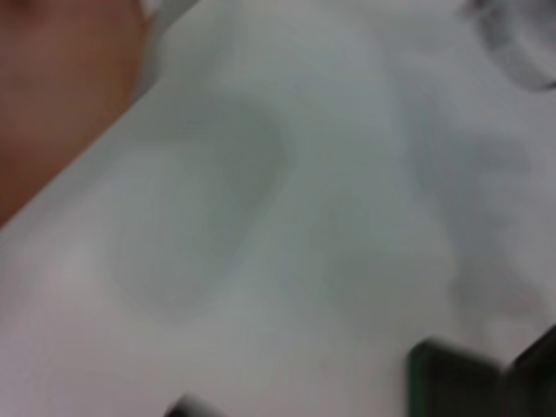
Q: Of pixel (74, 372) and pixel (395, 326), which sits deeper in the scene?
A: Pixel (395, 326) is the farther one.
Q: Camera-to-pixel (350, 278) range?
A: Maybe 13.1 inches.
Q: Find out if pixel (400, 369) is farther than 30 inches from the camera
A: No
